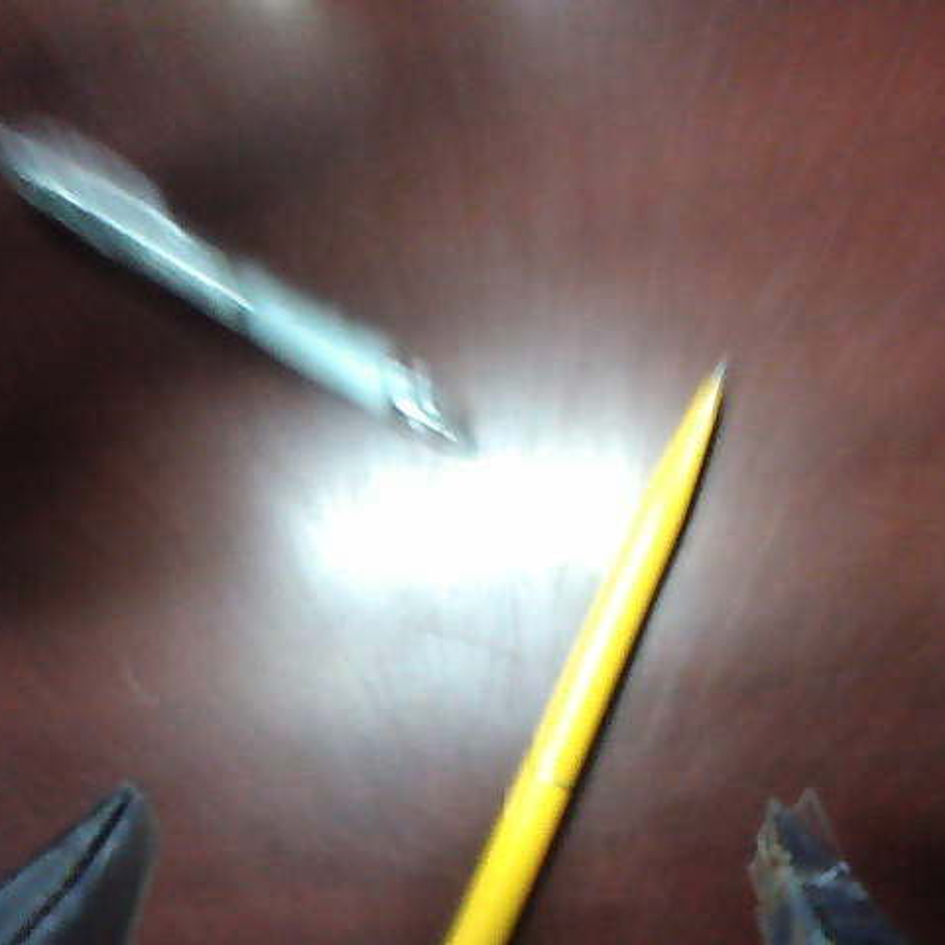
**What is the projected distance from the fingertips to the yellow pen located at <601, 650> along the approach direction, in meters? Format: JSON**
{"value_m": 0.060}

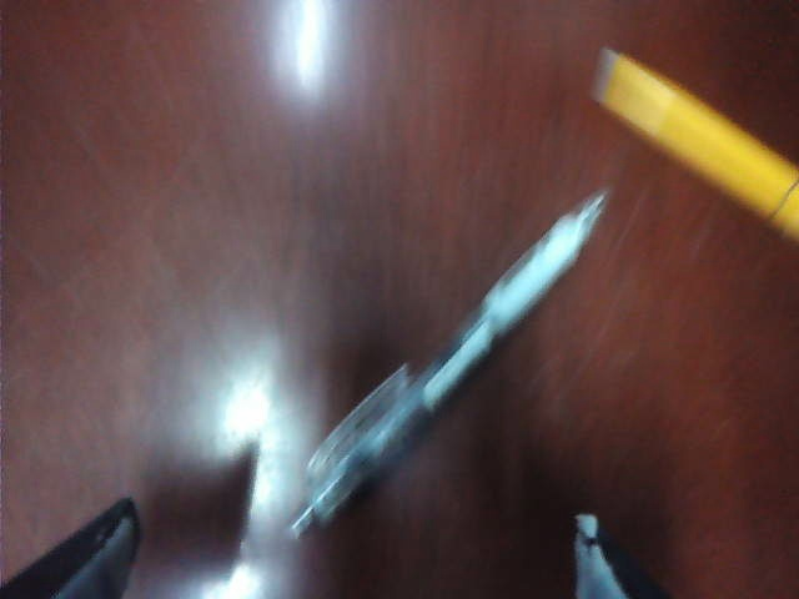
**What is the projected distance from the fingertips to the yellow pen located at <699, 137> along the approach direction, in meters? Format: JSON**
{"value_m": 0.141}

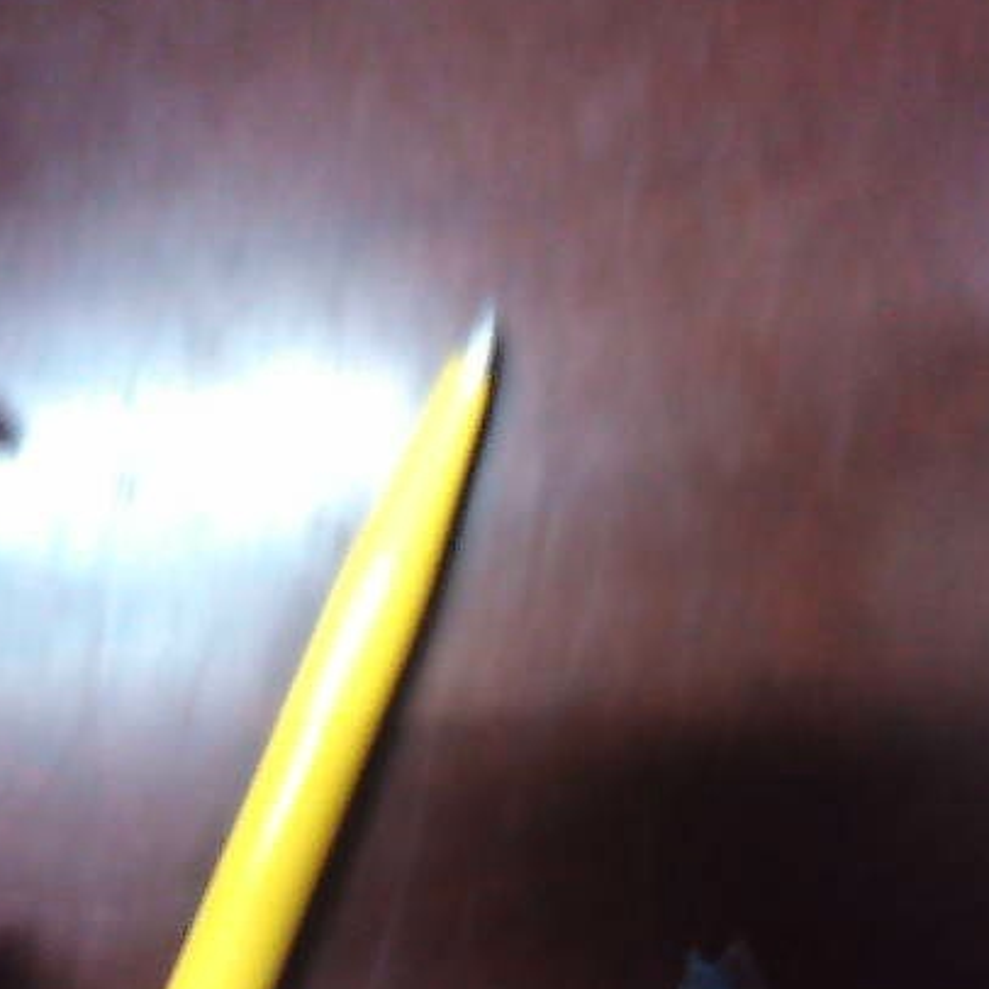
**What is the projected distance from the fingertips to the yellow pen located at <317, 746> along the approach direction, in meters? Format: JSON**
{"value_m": 0.016}

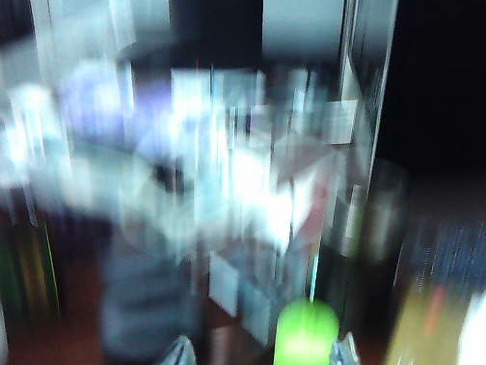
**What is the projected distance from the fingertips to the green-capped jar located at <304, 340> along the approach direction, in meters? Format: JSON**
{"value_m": 0.189}

